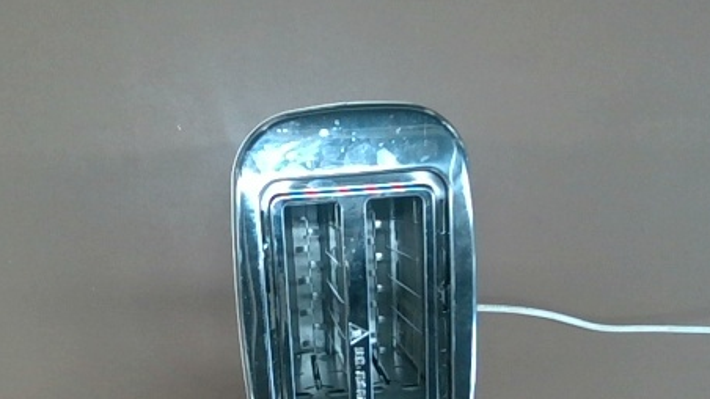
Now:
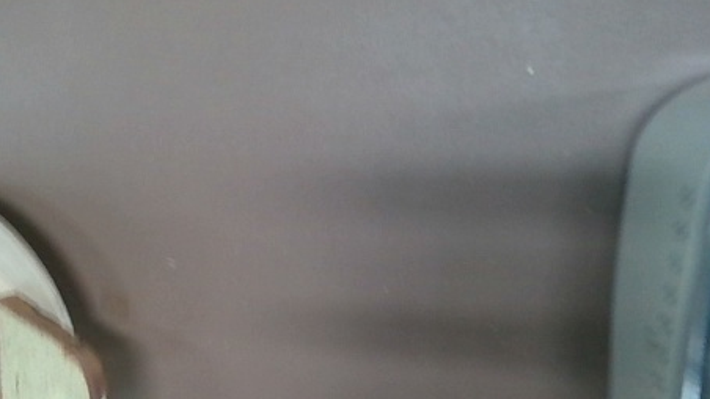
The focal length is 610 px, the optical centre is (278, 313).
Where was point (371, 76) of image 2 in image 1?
[69, 129]
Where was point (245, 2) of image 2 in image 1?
out of view
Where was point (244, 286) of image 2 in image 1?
out of view
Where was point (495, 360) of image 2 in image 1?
[179, 337]
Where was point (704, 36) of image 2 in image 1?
[277, 112]
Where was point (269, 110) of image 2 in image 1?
out of view
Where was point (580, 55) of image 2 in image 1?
[208, 120]
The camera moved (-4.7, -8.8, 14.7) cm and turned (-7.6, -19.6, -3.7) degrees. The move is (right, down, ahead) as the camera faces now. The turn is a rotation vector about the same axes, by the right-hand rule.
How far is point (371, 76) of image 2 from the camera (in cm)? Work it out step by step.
In image 1: (69, 129)
Lens distortion: small
Corrected for the turn = (69, 129) rotated by (7.6, 19.6, 3.7) degrees = (295, 42)
Disparity in x = 295 - 371 = -76 px
Pixels from centre = 295 - 278 = 17 px
Depth = (focal length * move right - pixels from centre * move ahead) / disparity = (610 * (-4.7) - 17 * 14.7) / (-76) = (-2867 - 249.9) / (-76) = -3116.9 / (-76) = 41.0 cm
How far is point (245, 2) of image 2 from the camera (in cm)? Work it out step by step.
In image 1: out of view, so can't triangulate
Estimated depth: about 41.5 cm
